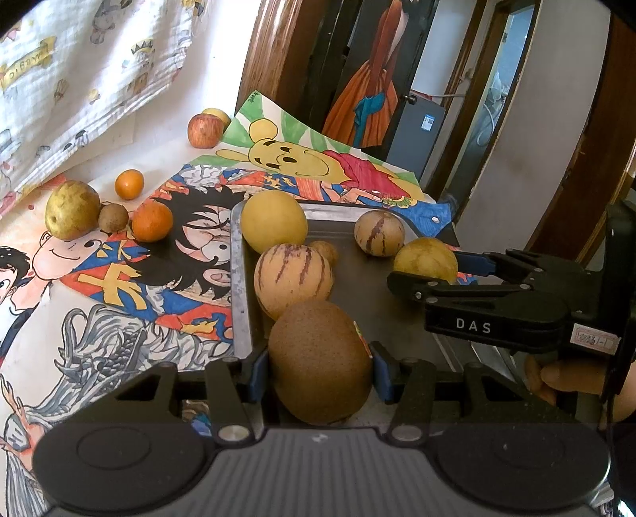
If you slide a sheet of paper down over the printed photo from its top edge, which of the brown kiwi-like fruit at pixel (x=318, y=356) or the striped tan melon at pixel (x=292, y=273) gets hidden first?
the striped tan melon
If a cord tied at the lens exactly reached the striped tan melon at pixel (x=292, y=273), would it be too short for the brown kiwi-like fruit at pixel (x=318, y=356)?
no
